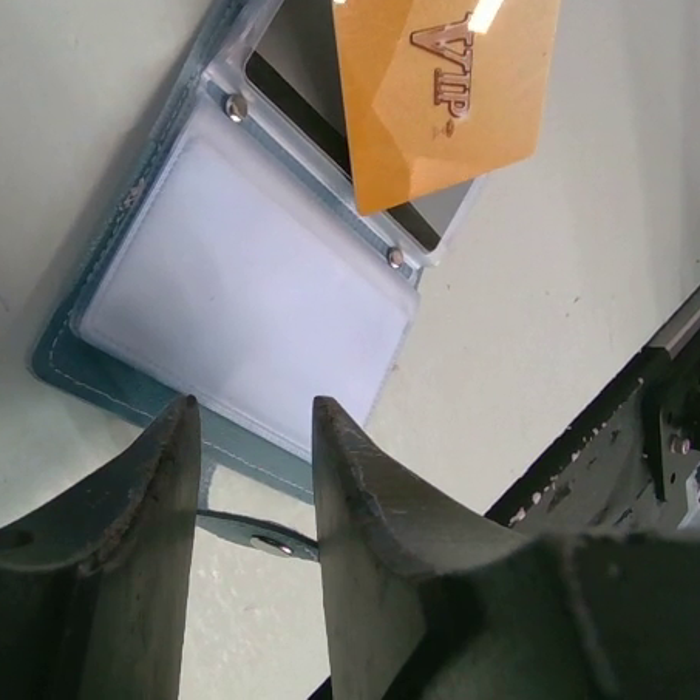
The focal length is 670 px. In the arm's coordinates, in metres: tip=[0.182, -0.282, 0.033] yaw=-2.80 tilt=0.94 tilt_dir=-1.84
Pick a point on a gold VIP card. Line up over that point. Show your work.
Gold VIP card: pixel (447, 20)
Where the gripper would land: (208, 394)
Offset right in the picture ≈ 0.043 m
Offset up in the picture ≈ 0.087 m
Picture right, in the arm's axes = (cos(yaw), sin(yaw)) = (cos(-2.80), sin(-2.80)) = (-0.942, -0.335)
Picture up, in the arm's axes = (-sin(yaw), cos(yaw)) = (0.335, -0.942)
Move = offset right · picture right + offset up · picture up = 0.043 · (-0.942, -0.335) + 0.087 · (0.335, -0.942) = (-0.011, -0.096) m
New position = tip + move = (0.182, -0.282) + (-0.011, -0.096) = (0.171, -0.378) m
Length of the move = √((-0.011)² + (-0.096)²) = 0.097 m
Already lined up (within 0.02 m)? 0.097 ≥ 0.02, so no
